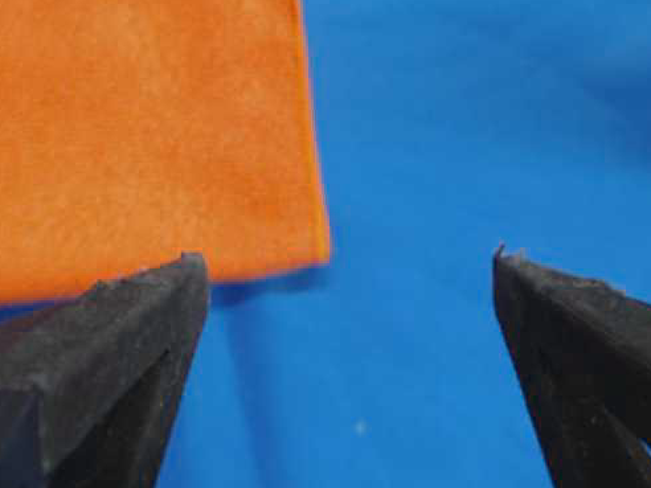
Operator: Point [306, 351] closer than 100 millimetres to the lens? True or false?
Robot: false
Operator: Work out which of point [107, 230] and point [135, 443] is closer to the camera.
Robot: point [135, 443]
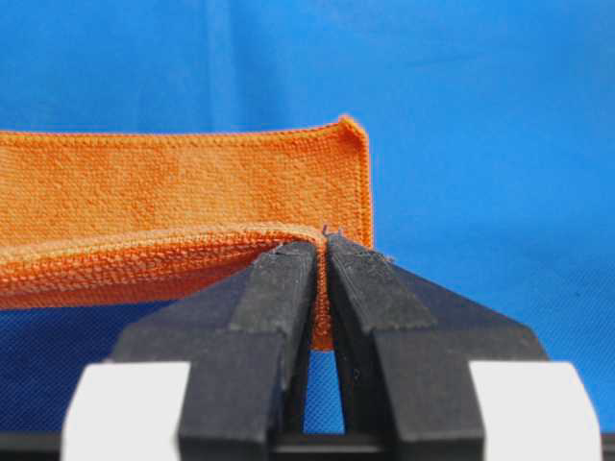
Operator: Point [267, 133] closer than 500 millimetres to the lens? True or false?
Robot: true
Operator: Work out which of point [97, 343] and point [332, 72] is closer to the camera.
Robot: point [97, 343]
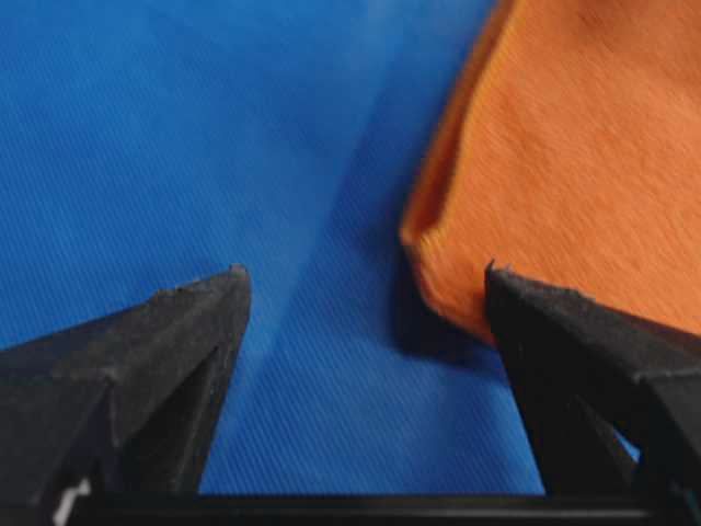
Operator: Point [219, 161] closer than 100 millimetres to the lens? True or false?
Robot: false
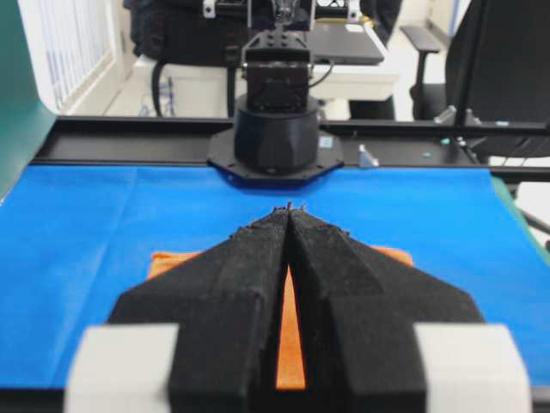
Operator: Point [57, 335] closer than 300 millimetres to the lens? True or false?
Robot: false
